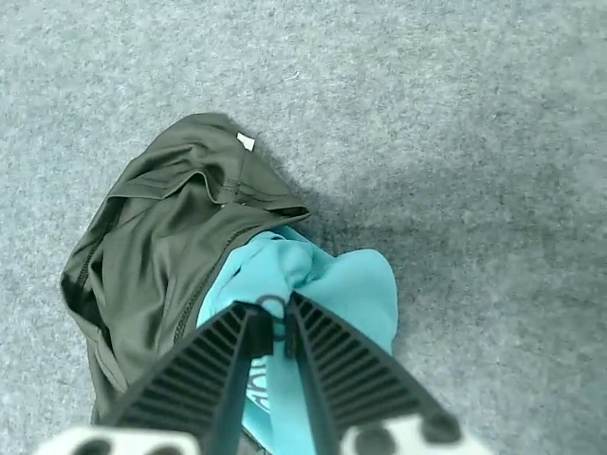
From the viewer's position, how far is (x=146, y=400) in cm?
8.6

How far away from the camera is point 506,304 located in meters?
0.279

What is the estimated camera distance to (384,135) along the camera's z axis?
31.6cm

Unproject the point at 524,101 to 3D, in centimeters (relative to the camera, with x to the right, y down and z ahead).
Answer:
(15.3, -8.8, 29.7)

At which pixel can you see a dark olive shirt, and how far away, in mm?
(162, 246), 297 mm

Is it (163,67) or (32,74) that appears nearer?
(163,67)

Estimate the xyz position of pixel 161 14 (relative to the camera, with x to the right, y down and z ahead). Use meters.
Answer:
(-0.125, -0.191, 0.383)

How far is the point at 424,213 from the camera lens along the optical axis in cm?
30.0

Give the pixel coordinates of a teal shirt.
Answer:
(340, 295)

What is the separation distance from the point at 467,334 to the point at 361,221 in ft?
0.336

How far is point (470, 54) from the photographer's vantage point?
12.22 inches

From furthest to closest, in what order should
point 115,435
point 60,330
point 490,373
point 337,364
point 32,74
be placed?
point 32,74 → point 60,330 → point 490,373 → point 337,364 → point 115,435

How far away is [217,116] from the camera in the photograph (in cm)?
34.9

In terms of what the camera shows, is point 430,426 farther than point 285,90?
No

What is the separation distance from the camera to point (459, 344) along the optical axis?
0.923 ft

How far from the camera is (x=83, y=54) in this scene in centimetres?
39.7

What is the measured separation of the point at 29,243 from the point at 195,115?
185 mm

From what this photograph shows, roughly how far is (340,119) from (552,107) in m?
0.145

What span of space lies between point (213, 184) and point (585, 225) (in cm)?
25.4
